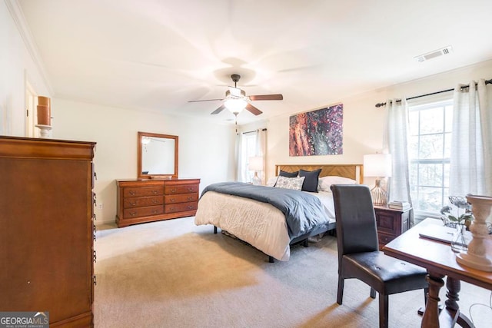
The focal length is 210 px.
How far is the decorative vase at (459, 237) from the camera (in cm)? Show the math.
Edge pixels: (464, 225), (455, 253)
Actual size ≈ 17.1 cm
Apparent size = √((464 − 455)² + (253 − 225)²) = 29 px
Depth = focal length × actual size / apparent size = 210 × 17.1 / 29 = 123.8 cm
